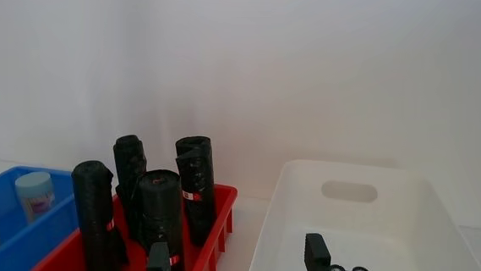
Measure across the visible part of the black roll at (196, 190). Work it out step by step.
Actual span ≈ 15.8 cm
Edges: (192, 136), (200, 245)
Span in pixels = √((200 − 192)² + (245 − 136)²) = 109 px
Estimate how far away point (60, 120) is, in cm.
68.0
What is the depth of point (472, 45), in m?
0.437
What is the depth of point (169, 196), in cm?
33.2
